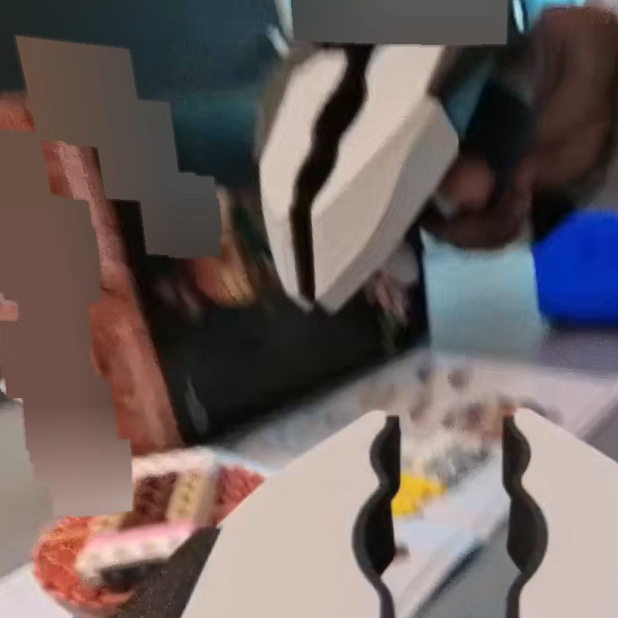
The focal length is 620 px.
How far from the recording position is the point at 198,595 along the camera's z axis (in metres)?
0.08

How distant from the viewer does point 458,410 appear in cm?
39.5

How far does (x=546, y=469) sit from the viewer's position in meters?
0.10

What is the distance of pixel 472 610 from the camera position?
218 mm

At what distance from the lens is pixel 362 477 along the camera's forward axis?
0.10m
